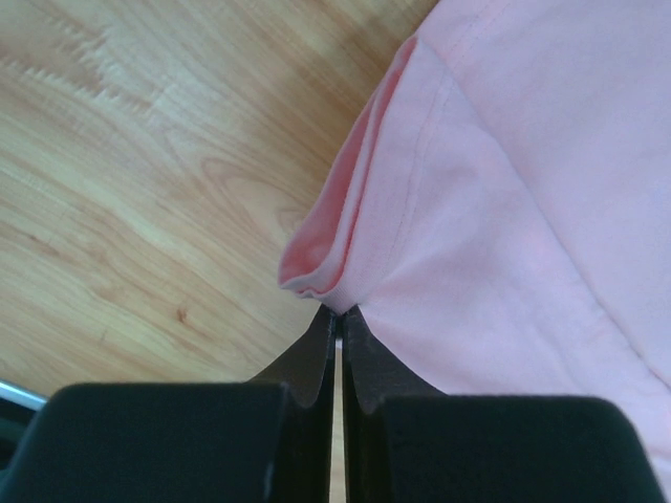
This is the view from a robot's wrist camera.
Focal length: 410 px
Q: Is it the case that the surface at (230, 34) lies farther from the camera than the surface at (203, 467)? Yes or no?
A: Yes.
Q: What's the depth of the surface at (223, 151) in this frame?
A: Approx. 18.7 cm.
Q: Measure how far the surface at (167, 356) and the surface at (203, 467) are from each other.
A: Approx. 22.3 cm.
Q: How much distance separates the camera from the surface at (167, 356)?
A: Approx. 23.0 cm.
